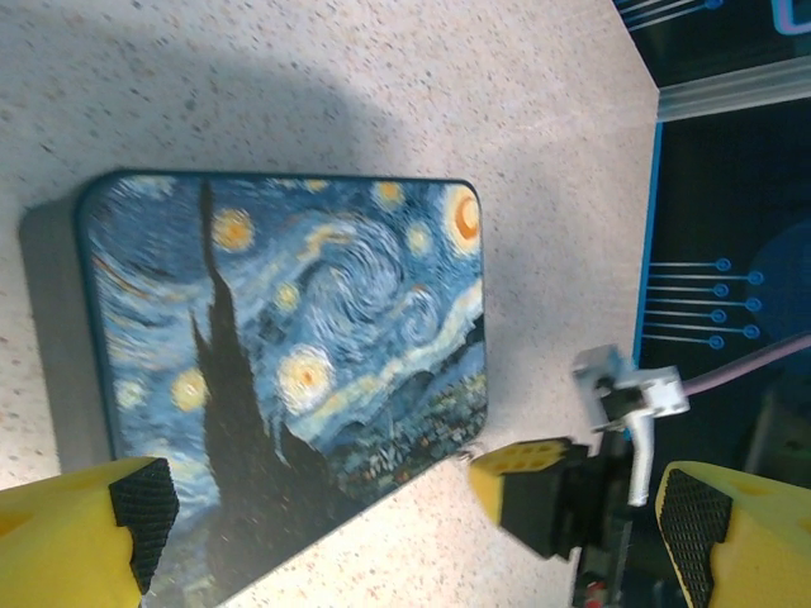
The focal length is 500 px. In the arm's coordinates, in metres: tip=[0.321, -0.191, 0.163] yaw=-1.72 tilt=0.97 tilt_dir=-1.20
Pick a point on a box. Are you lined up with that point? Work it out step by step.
Box: pixel (285, 367)
Spot straight below the gripper: (206, 414)
Error right in the image ≈ 0.027 m
Error up in the image ≈ 0.010 m
Image right, in the arm's axes = (cos(yaw), sin(yaw)) = (cos(-1.72), sin(-1.72)) = (-0.149, -0.989)
Image up, in the arm's axes = (-sin(yaw), cos(yaw)) = (0.989, -0.149)
Move = error right × image right + error up × image up = 0.027 × (-0.149, -0.989) + 0.010 × (0.989, -0.149) = (0.006, -0.028) m
Goal = tip + move = (0.321, -0.191) + (0.006, -0.028) = (0.327, -0.219) m
Distance to move = √(0.006² + (-0.028)²) = 0.029 m
Lined up (within 0.02 m)? 0.029 ≥ 0.02, so no
